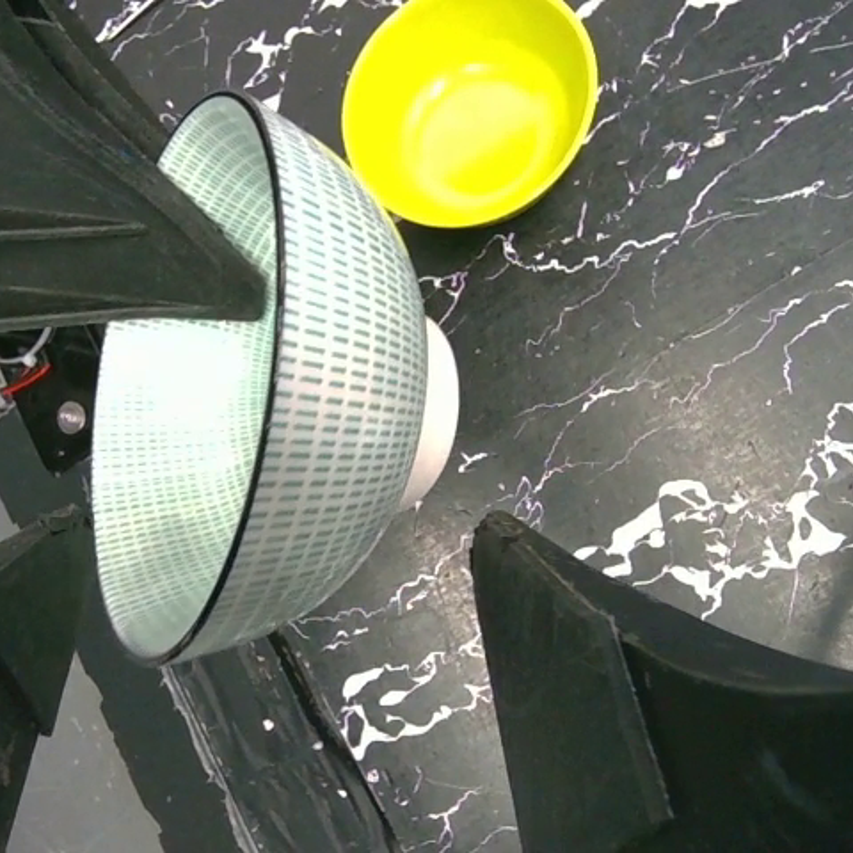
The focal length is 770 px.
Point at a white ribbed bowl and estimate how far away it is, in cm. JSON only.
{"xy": [240, 391], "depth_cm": 19.0}
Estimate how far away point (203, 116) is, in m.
0.15
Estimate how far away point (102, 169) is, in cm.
16.8
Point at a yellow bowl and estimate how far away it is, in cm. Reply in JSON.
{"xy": [470, 96], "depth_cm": 37.6}
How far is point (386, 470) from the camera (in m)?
0.13
